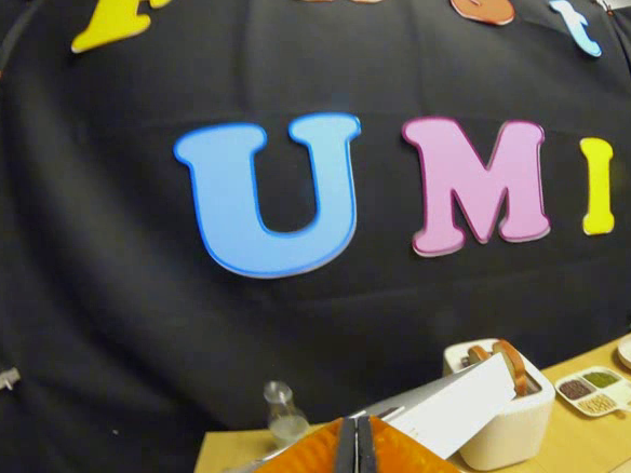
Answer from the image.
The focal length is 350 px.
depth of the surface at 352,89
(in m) Around 0.608 metres
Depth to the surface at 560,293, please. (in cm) Around 69.6 centimetres
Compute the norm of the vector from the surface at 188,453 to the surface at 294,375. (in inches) Around 13.9 inches
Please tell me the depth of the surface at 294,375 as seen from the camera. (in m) Around 0.622 metres
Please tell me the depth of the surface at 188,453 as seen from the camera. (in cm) Around 60.1 centimetres
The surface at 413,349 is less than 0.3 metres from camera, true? No
